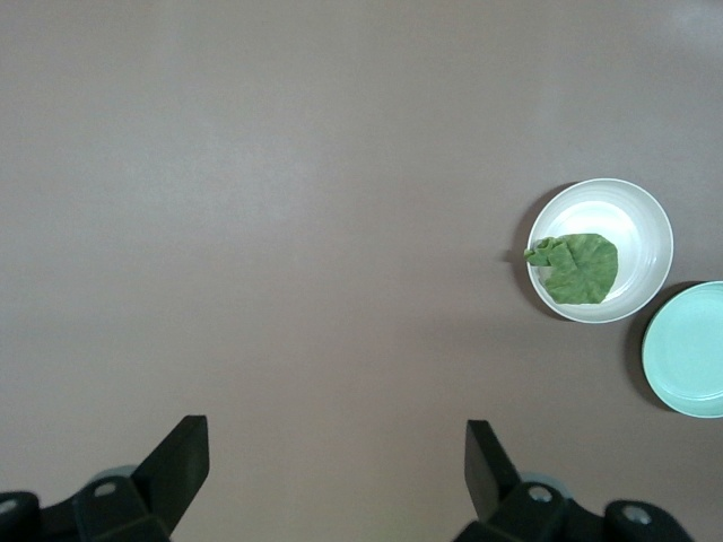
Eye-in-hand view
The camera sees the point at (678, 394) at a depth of 632 mm.
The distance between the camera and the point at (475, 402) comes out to 647 mm.
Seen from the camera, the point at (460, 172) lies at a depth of 605 mm.
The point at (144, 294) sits 634 mm from the camera.
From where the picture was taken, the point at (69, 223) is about 623 mm away.
